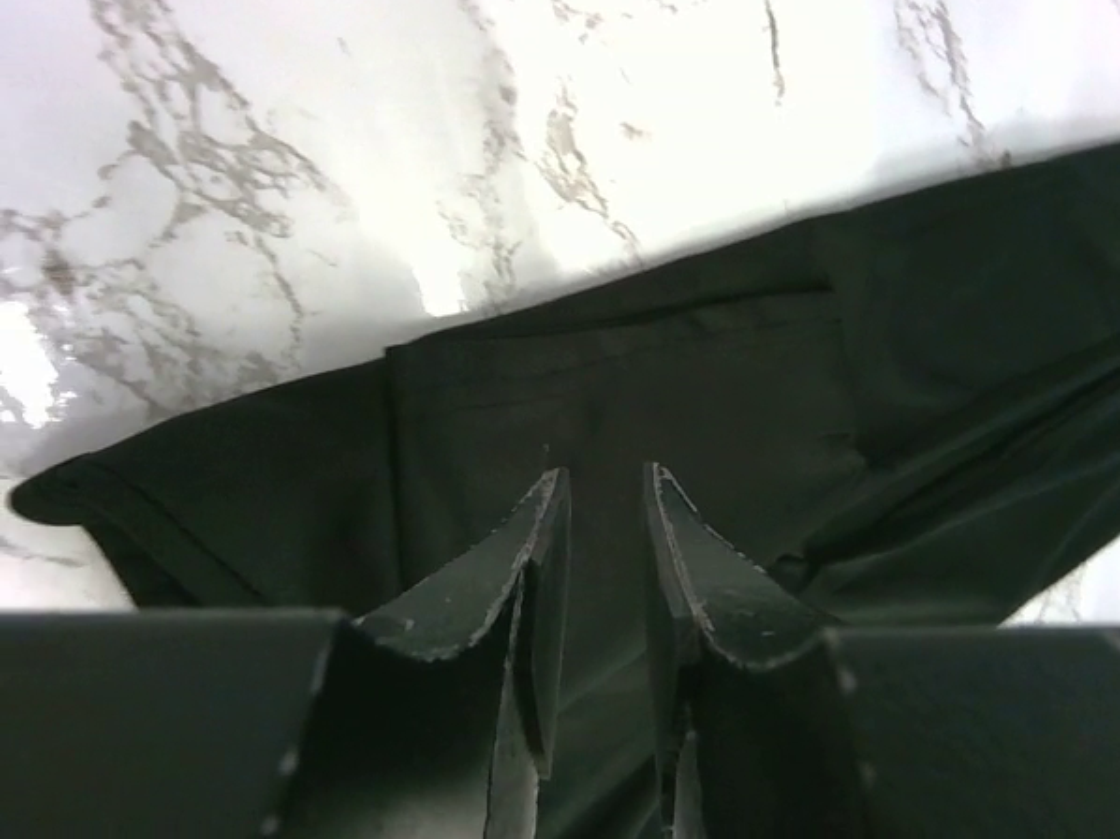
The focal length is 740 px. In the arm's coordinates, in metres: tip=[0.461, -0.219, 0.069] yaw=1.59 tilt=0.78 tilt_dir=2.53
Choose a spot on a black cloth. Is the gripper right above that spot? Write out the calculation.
Black cloth: at (922, 397)
Where the gripper would land: (510, 423)
Error right in the image ≈ 0.171 m
Error up in the image ≈ -0.020 m, ignoring height (the point only appears above the landing spot because of the viewpoint)
Image right, in the arm's axes = (cos(yaw), sin(yaw)) = (cos(1.59), sin(1.59)) = (-0.019, 1.000)
Image up, in the arm's axes = (-sin(yaw), cos(yaw)) = (-1.000, -0.019)
Move = error right × image right + error up × image up = 0.171 × (-0.019, 1.000) + (-0.020) × (-1.000, -0.019) = (0.017, 0.171) m
New position = tip + move = (0.461, -0.219) + (0.017, 0.171) = (0.478, -0.048) m
Distance to move = √(0.017² + 0.171²) = 0.172 m
Lined up (within 0.02 m)? 0.172 ≥ 0.02, so no
